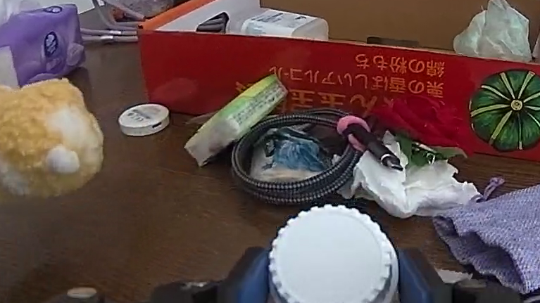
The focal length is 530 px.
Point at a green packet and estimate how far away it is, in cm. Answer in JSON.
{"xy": [238, 114], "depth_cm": 32.0}
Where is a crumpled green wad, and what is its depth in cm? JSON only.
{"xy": [495, 34], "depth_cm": 45.2}
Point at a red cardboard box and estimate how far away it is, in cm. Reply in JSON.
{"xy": [333, 79], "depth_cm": 34.9}
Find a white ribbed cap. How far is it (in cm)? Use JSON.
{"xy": [333, 266], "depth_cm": 12.9}
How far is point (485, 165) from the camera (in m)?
0.332
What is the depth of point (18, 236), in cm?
26.6
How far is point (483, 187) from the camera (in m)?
0.311
